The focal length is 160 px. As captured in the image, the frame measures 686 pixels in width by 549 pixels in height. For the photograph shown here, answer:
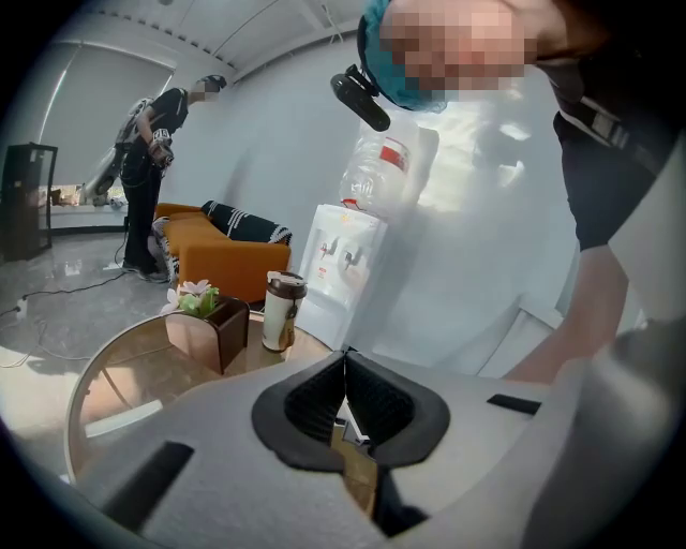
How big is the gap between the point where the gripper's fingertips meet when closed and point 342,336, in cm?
59.0

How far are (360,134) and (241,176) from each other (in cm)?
145.6

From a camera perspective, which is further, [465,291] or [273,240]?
[273,240]

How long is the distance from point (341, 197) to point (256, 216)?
988 millimetres

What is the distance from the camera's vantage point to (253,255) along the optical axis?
2.858 feet

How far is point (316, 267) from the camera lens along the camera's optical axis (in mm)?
692

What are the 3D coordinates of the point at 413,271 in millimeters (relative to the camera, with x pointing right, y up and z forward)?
(370, -2, 799)

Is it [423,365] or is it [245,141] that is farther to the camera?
[245,141]

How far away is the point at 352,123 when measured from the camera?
0.856 m

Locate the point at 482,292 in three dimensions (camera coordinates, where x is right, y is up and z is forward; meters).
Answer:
(0.699, -0.103, 0.652)

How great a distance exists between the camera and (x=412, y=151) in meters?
0.575

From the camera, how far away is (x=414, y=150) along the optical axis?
0.583 meters

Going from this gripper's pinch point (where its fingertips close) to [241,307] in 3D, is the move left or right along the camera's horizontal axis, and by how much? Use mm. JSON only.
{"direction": "left", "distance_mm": 215}

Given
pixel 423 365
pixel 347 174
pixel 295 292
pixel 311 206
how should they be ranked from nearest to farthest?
pixel 295 292
pixel 347 174
pixel 423 365
pixel 311 206

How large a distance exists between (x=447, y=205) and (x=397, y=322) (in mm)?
671

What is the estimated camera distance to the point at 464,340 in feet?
2.310

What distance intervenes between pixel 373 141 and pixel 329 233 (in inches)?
16.38

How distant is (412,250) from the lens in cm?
79.1

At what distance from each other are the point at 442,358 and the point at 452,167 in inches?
40.45

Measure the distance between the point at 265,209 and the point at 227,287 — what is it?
2.498 feet

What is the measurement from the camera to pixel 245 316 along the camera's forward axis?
308 mm

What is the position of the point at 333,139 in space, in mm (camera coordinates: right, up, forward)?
(-54, 896, 925)

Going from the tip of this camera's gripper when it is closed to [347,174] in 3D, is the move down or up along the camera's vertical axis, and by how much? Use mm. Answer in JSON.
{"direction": "up", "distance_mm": 464}

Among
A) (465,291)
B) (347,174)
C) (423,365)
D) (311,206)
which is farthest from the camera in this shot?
(311,206)

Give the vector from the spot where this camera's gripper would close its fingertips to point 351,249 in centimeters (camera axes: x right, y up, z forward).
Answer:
(2.7, 13.7, 49.7)

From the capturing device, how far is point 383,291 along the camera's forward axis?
877mm

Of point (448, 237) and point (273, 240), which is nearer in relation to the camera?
point (448, 237)
